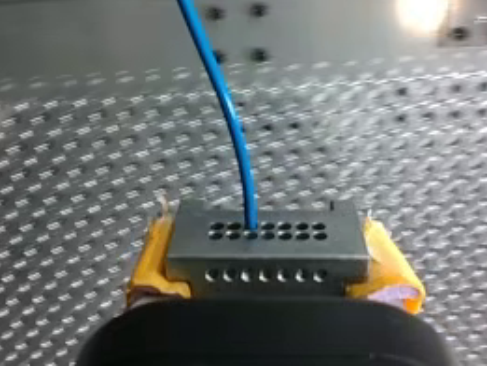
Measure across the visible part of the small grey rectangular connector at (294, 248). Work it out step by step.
Real span ≈ 4.1 cm
Opposite edges: (168, 248), (364, 248)
Span in the image = 364 − 168 = 196 px
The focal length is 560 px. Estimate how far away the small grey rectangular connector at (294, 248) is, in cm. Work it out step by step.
Distance from the camera = focal length × real span / span in the image = 560 × 4.1 / 196 = 11.7 cm
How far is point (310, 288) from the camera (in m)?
0.117
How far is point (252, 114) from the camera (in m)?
0.413
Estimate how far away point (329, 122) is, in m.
0.415
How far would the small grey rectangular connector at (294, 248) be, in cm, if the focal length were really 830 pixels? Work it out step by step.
Distance from the camera = focal length × real span / span in the image = 830 × 4.1 / 196 = 17.4 cm
